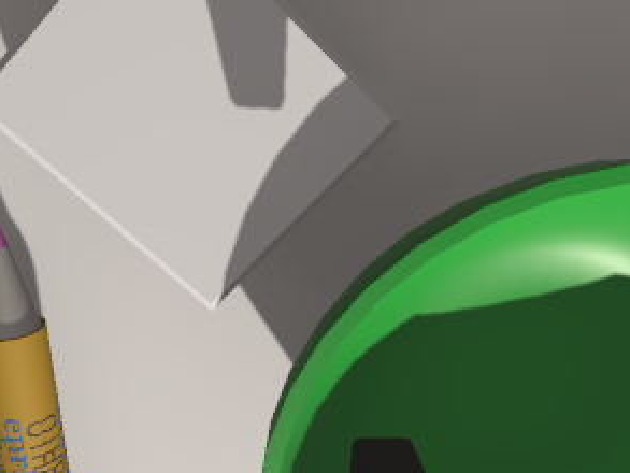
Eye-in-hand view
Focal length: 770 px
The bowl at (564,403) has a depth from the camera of 18.5 centimeters.
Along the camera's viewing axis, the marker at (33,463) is 16.3 centimeters out.
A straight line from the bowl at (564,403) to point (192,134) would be 11.1 centimeters long.
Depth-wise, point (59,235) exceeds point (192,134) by 3.7 centimeters.
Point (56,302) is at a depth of 16.9 centimeters.
